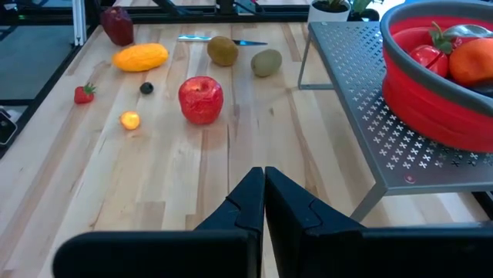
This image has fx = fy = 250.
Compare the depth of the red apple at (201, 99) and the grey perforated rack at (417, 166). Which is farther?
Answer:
Farther: the red apple
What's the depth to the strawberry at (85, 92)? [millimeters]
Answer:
I'd say 477 millimeters.
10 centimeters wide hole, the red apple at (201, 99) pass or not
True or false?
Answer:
True.
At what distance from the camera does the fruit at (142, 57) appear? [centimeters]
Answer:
Looks like 52.7 centimeters.
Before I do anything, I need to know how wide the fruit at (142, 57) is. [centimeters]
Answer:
Around 5.3 centimeters across.
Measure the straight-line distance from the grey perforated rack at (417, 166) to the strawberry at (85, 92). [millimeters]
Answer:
I get 539 millimeters.
